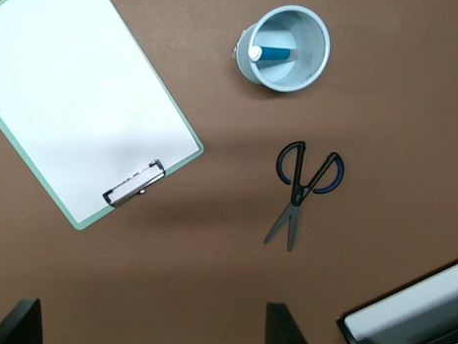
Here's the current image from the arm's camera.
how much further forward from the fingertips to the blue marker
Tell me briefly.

Looks like 0.25 m.

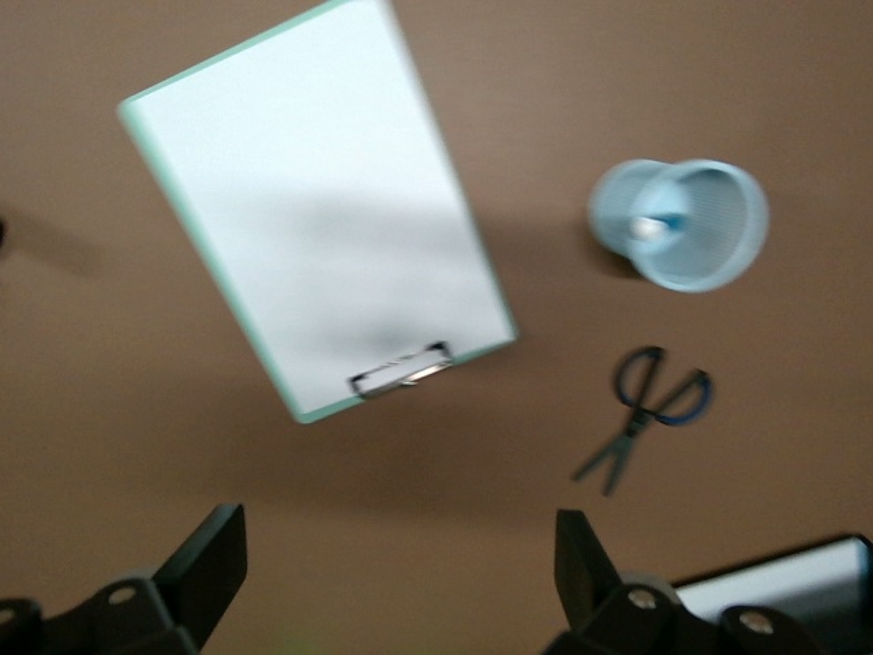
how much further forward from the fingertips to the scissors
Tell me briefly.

Looks like 0.34 m.

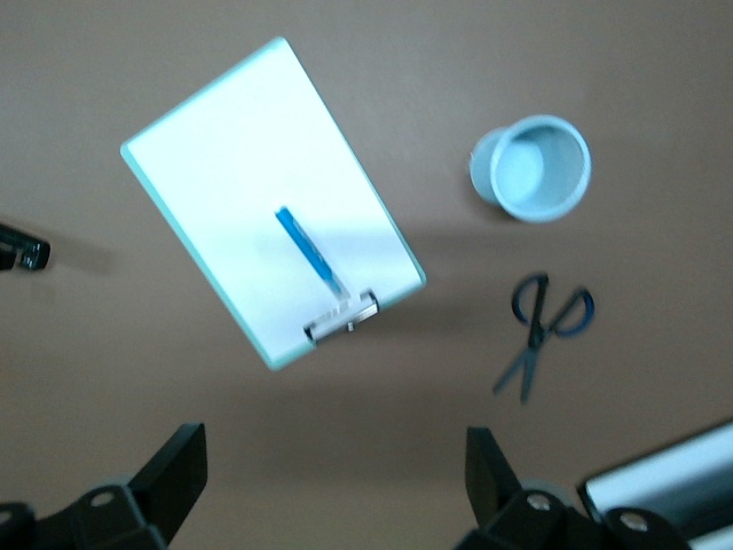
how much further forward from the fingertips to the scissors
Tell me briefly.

Looks like 0.36 m.

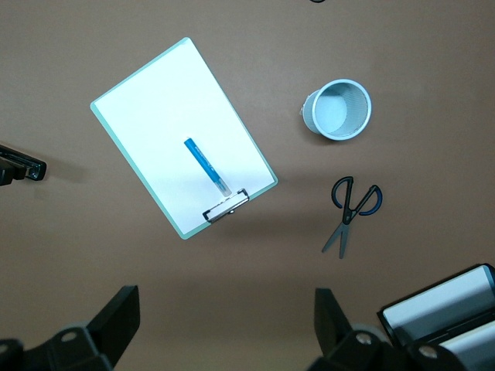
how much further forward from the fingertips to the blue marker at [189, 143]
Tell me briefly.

Looks like 0.40 m.

